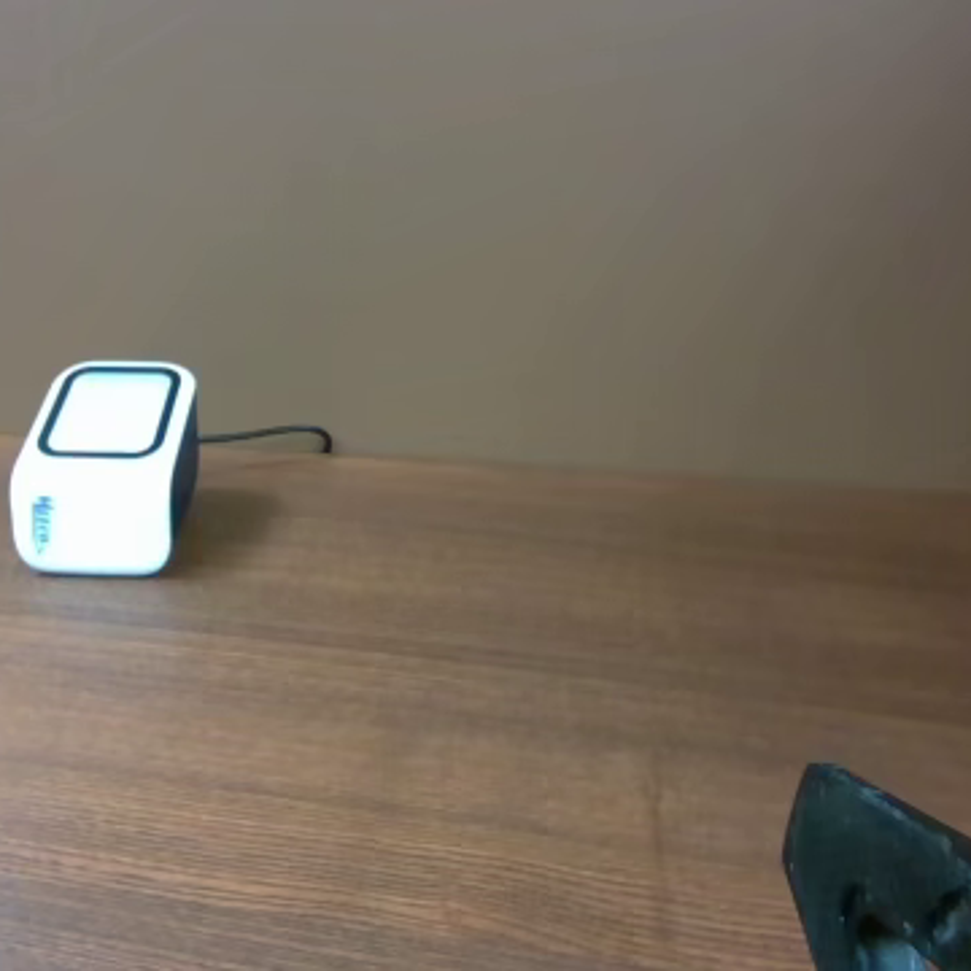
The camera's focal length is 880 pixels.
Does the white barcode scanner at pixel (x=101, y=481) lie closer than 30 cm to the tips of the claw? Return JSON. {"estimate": false}
